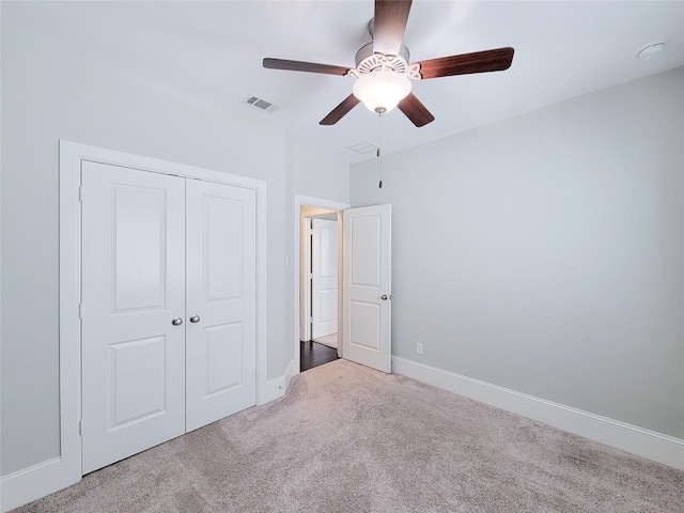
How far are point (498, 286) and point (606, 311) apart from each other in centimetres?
79

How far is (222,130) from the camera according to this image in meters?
2.59

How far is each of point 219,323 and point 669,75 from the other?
377 cm

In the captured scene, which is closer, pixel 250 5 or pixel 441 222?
pixel 250 5

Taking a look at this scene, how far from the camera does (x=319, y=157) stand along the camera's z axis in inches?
147

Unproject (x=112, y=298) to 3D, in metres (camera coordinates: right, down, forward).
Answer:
(-1.56, 0.29, 2.06)

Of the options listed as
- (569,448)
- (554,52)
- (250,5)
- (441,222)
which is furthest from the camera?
(441,222)

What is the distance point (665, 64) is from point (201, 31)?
9.69 feet

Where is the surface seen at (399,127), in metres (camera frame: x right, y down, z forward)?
(0.56, -1.27, 2.99)

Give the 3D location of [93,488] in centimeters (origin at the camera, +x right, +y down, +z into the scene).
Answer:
(-149, 139, 182)

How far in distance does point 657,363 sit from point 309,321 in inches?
159

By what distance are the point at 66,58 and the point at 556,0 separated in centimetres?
280

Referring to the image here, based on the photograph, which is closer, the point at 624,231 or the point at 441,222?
the point at 624,231

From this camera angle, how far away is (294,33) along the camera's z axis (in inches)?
68.2

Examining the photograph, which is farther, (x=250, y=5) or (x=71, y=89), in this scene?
(x=71, y=89)

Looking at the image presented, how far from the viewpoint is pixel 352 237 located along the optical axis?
13.1 ft

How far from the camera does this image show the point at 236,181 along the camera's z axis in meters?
2.67

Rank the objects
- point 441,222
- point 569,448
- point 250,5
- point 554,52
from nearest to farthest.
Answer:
point 250,5 → point 554,52 → point 569,448 → point 441,222

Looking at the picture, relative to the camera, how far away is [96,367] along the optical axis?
6.56 ft

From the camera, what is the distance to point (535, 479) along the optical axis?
1.92m

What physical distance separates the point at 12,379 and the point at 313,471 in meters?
1.83

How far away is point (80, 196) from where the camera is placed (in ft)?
6.34

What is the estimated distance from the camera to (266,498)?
5.72ft
